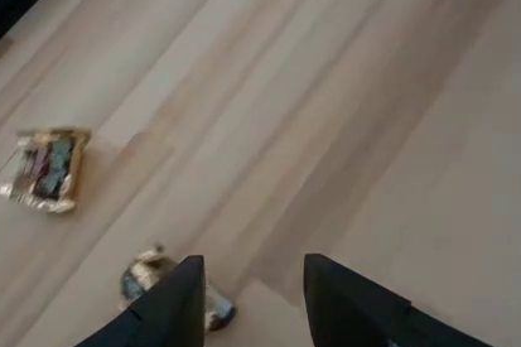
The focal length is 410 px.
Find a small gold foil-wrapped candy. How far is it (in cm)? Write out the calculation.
Position in the image: (42, 187)
Endpoints: (35, 207), (52, 129)
Size in the image = √((52 - 35)² + (207 - 129)²) = 80 px
Actual size ≈ 4.1 cm
Depth = focal length × actual size / size in the image = 410 × 4.1 / 80 = 21.0 cm
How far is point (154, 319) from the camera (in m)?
0.070
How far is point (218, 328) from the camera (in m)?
0.160
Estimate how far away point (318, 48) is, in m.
0.209
